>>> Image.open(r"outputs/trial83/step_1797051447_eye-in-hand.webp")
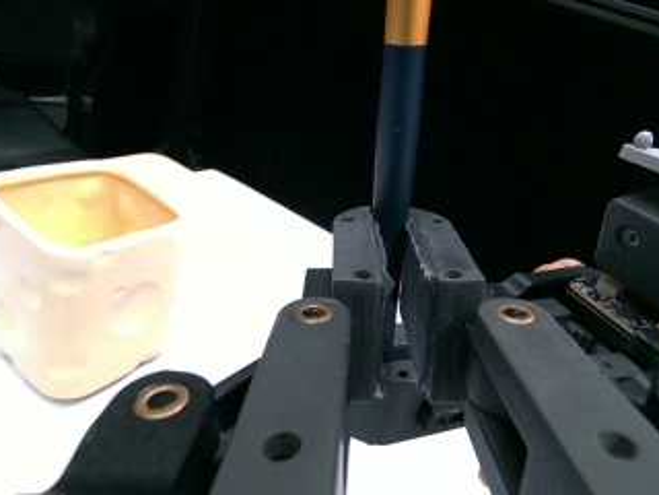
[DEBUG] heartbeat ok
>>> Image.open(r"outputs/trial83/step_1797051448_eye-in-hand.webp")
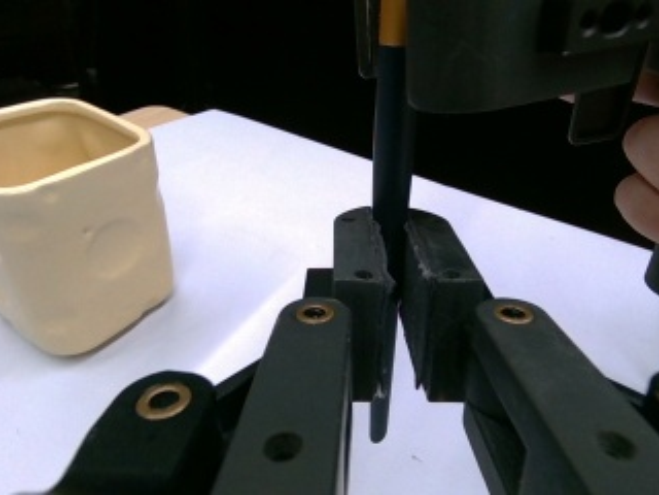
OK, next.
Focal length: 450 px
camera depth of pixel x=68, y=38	90.6 cm
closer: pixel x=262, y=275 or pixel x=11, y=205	Pixel x=11, y=205
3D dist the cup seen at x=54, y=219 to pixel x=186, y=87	120.4 cm
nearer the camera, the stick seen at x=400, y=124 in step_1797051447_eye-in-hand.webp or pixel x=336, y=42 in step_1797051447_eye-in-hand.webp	The stick seen at x=400, y=124 in step_1797051447_eye-in-hand.webp
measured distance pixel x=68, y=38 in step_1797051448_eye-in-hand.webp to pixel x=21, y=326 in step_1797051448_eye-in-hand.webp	87.7 cm
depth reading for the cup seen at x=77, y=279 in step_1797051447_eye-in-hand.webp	21.5 cm
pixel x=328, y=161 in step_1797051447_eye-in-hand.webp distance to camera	99.0 cm
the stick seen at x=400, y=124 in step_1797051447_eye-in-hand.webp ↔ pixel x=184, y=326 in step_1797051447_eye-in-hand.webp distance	28.6 cm
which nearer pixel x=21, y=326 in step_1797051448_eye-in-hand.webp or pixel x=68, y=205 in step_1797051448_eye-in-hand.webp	Pixel x=68, y=205 in step_1797051448_eye-in-hand.webp
